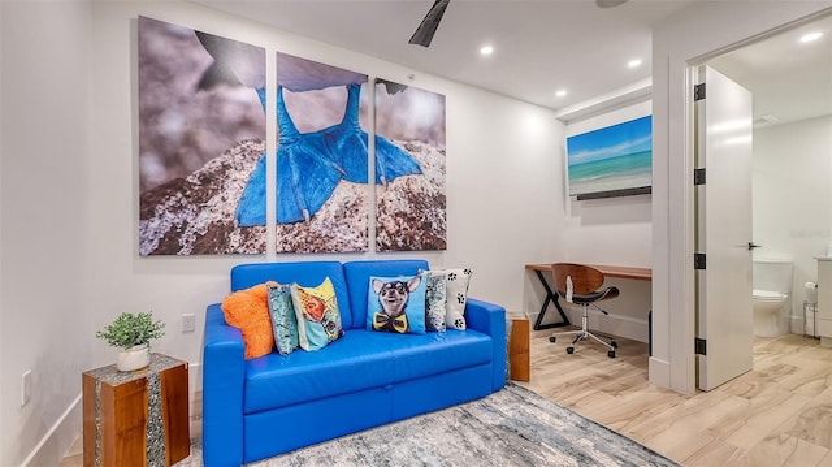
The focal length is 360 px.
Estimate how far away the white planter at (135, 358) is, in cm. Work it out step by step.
Edges: (115, 363), (150, 354)
Physical span ≈ 16.5 cm
Apparent span = √((150 - 115)² + (363 - 354)²) = 36 px
Distance = focal length × physical span / apparent span = 360 × 16.5 / 36 = 165.0 cm
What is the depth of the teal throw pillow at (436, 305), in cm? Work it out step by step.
Edges: (437, 271), (435, 332)
Physical span ≈ 41.5 cm
Apparent span = √((437 - 435)² + (332 - 271)²) = 61 px
Distance = focal length × physical span / apparent span = 360 × 41.5 / 61 = 244.9 cm
